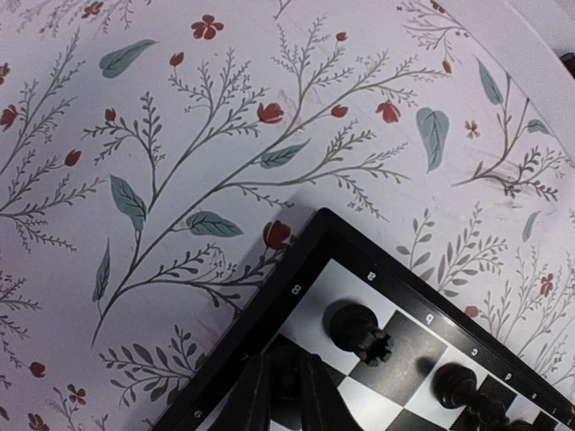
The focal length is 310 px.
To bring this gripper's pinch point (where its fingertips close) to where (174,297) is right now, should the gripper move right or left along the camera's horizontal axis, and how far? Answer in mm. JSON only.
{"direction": "left", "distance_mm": 46}

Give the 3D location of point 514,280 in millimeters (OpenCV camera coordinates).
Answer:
(122, 37, 129)

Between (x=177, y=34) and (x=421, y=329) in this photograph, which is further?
(x=177, y=34)

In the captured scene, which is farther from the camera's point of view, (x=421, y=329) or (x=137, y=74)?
(x=137, y=74)

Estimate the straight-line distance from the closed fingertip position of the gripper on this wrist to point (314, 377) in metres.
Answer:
0.022

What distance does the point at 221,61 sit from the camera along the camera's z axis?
0.431ft

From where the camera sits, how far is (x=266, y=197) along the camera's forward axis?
0.125 metres

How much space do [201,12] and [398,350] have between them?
0.184m

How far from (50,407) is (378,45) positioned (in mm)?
258

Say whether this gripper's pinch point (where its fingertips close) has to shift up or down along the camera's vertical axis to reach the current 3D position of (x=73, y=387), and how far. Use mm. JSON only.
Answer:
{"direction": "down", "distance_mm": 35}

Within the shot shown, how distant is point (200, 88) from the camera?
0.129 metres

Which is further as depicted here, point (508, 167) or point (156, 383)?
point (508, 167)

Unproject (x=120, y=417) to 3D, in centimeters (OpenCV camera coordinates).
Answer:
(-7.8, 9.8, 10.9)

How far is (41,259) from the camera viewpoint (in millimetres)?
115

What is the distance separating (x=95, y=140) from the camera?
0.123 m

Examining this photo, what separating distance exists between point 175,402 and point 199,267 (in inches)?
2.24

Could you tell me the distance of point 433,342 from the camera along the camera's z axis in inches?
4.18

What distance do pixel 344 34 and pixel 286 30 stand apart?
0.030m

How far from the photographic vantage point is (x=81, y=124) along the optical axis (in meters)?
0.124

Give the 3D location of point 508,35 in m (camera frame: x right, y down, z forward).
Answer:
(0.153, -0.121, 0.147)

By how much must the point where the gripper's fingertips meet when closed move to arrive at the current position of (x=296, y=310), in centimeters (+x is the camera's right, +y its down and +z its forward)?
(0.4, -1.7, 1.1)

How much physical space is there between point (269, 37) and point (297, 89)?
0.109 ft

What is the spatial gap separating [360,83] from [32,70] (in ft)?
0.612

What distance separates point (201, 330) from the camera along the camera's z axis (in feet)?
0.384

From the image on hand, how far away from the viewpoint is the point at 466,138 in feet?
0.445
